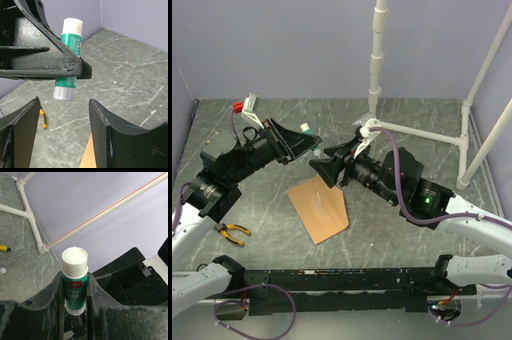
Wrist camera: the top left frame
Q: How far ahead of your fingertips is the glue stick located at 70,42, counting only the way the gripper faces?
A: roughly 1.3 inches
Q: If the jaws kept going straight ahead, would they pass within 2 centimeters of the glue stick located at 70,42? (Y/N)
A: N
